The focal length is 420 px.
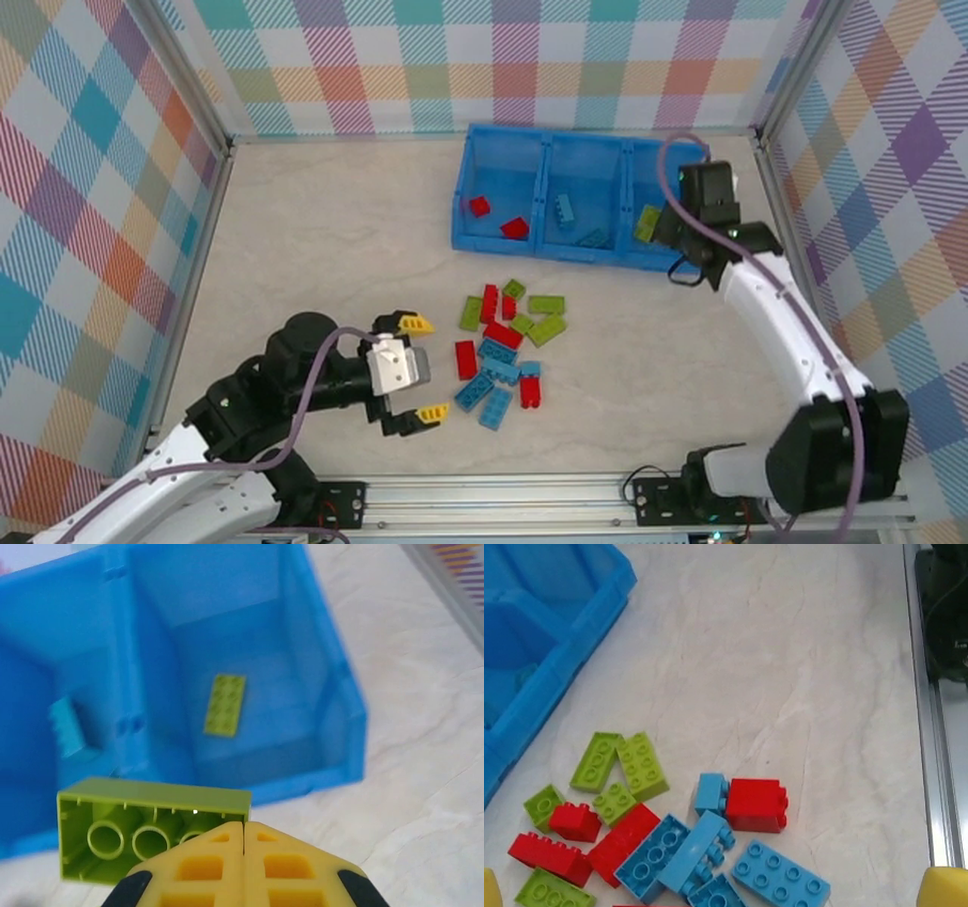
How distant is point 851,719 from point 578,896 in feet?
0.91

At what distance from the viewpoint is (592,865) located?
0.33m

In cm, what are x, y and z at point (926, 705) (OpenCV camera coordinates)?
(17.9, -1.8, 38.2)

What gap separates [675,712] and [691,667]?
0.217ft

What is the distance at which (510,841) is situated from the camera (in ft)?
1.25

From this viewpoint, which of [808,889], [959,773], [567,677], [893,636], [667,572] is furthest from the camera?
[667,572]

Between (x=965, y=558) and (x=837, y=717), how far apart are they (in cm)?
16.6

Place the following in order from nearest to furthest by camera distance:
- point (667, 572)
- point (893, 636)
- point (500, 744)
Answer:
point (500, 744) → point (893, 636) → point (667, 572)

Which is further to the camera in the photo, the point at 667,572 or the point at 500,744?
the point at 667,572

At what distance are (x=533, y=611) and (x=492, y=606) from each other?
0.05m

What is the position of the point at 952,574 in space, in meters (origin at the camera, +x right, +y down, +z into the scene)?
(0.204, -0.136, 0.387)

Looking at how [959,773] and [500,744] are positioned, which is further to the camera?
[500,744]

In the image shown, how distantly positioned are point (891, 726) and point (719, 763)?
155 millimetres

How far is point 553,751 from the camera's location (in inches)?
17.28

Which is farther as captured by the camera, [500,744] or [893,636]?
[893,636]

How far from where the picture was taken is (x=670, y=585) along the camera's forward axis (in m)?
0.59

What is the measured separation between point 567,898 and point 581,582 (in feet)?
1.45

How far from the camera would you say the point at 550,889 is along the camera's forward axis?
330mm

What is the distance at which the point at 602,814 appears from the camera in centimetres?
34.9

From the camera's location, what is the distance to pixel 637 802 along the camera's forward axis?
35.7 cm

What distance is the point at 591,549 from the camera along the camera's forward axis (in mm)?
540

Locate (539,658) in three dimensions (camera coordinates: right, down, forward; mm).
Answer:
(-227, -81, 498)

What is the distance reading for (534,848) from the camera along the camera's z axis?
0.33 m
